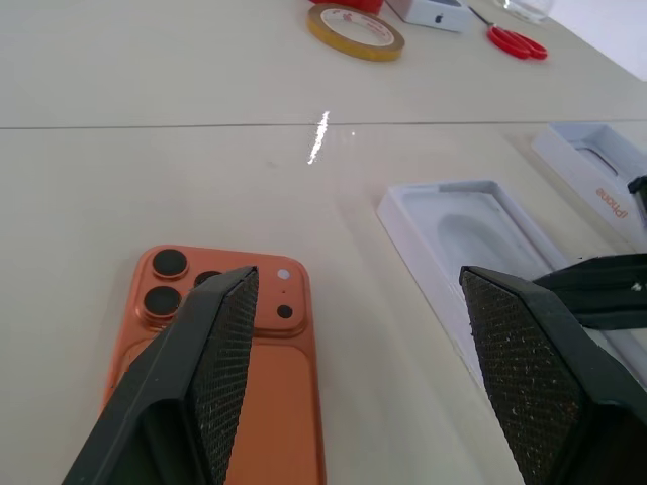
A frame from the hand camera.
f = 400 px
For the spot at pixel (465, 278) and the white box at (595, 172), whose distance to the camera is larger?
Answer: Probably the white box at (595, 172).
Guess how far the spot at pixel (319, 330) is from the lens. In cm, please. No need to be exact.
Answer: Somewhere near 18 cm.
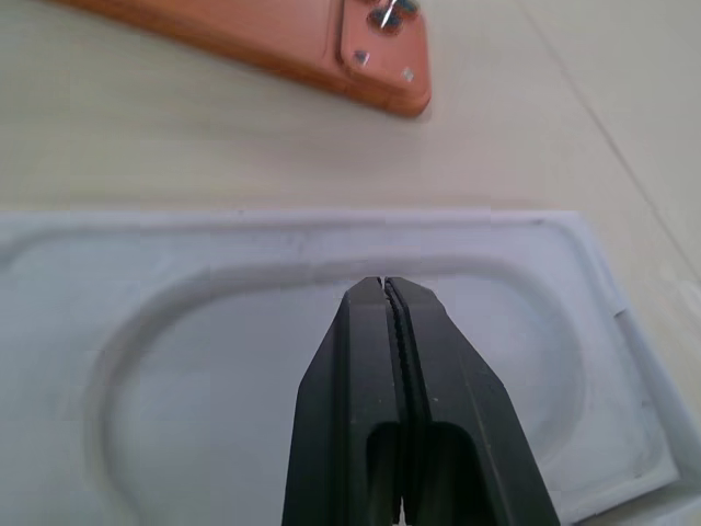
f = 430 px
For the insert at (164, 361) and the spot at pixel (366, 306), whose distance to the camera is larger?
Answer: Probably the insert at (164, 361).
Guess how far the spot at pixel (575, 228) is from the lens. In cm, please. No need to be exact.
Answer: Somewhere near 17 cm.
